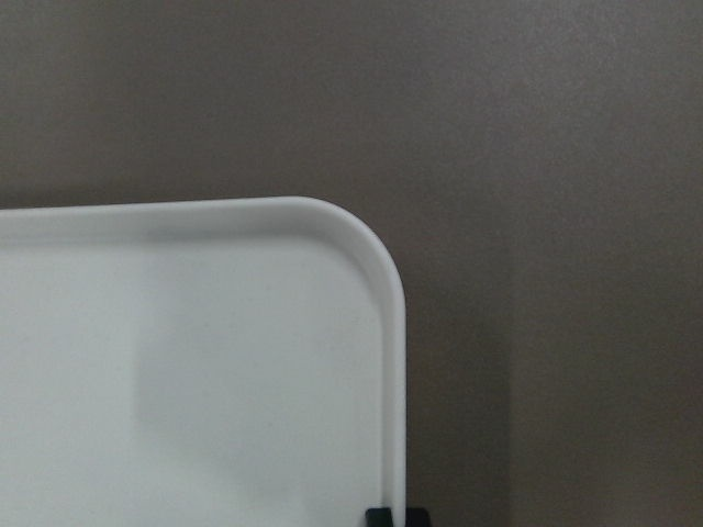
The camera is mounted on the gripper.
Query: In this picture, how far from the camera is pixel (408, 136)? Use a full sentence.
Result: The camera sees pixel (408, 136) at a depth of 0.176 meters.
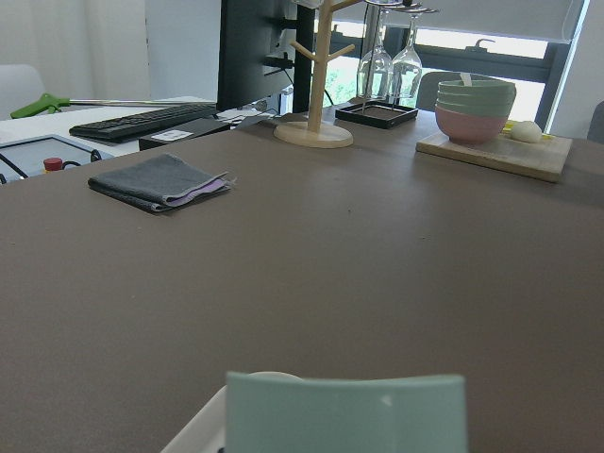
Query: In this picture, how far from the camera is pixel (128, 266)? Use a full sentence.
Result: The camera sees pixel (128, 266) at a depth of 0.376 meters.
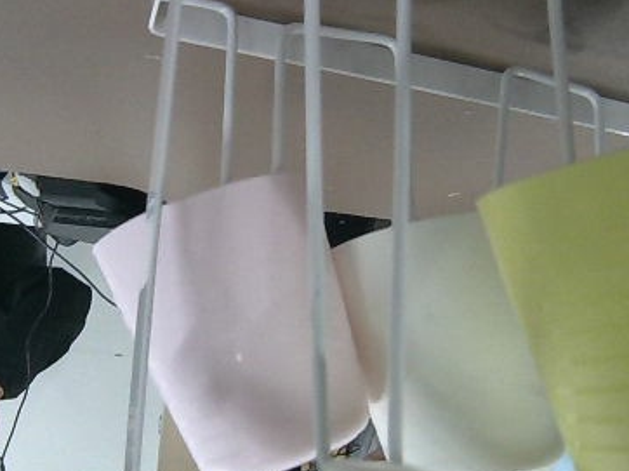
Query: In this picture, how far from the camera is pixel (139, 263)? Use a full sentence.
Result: The camera sees pixel (139, 263) at a depth of 0.231 meters.
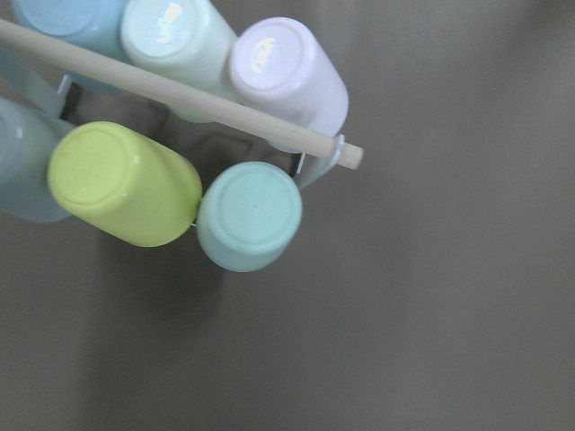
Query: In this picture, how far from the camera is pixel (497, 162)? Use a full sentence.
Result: The camera sees pixel (497, 162) at a depth of 0.457 meters.
